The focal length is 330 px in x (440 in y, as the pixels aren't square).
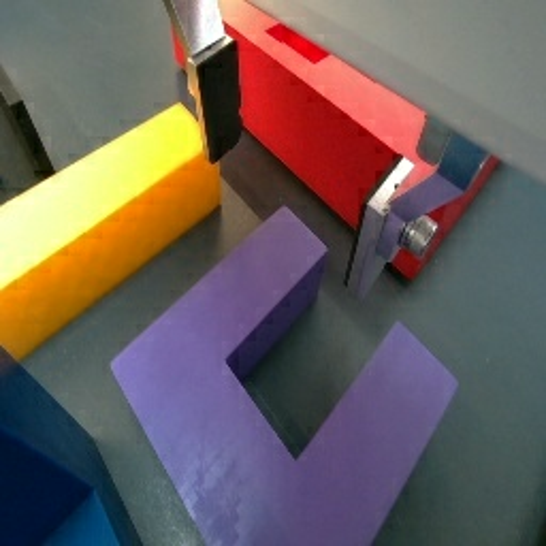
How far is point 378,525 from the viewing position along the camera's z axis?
0.358 feet

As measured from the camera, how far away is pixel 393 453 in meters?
0.120

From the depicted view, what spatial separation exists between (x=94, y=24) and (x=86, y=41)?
0.080 feet

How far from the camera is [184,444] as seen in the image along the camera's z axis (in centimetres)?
11.8

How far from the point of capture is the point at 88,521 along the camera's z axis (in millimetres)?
101

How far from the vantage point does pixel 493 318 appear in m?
0.182

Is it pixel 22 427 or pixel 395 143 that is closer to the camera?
pixel 22 427

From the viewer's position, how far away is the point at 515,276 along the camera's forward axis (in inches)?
7.73

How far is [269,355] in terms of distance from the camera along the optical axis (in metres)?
0.168

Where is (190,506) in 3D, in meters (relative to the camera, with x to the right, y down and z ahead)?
(-0.025, 0.058, 0.109)

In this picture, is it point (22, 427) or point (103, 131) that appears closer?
point (22, 427)

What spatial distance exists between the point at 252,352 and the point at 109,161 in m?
0.106

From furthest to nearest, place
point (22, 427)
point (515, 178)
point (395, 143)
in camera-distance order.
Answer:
point (515, 178)
point (395, 143)
point (22, 427)

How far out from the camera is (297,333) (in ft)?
0.570

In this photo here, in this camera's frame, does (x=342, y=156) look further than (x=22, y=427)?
Yes

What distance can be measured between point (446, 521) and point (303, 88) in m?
0.171

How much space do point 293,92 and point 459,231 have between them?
0.407 feet

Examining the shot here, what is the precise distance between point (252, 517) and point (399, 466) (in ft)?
0.176

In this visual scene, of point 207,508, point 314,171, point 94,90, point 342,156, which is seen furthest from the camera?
point 94,90

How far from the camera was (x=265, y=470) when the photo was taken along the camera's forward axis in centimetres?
11.6

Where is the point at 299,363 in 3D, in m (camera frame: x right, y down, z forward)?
(0.016, 0.034, 0.166)

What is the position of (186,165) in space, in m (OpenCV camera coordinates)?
(-0.042, -0.043, 0.176)

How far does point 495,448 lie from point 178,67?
0.296 metres
